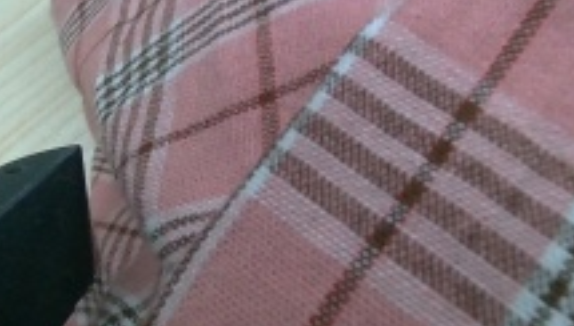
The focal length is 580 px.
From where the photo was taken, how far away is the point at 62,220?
0.102 m

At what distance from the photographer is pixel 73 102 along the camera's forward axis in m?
0.180

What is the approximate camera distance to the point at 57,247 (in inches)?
3.95

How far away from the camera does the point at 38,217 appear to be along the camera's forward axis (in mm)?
94

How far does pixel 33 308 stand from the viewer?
3.67 inches

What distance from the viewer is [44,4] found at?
0.667 ft

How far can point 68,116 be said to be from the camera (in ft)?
0.584

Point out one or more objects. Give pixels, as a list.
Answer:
- cloth (495, 156)

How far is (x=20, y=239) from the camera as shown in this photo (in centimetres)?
8.9
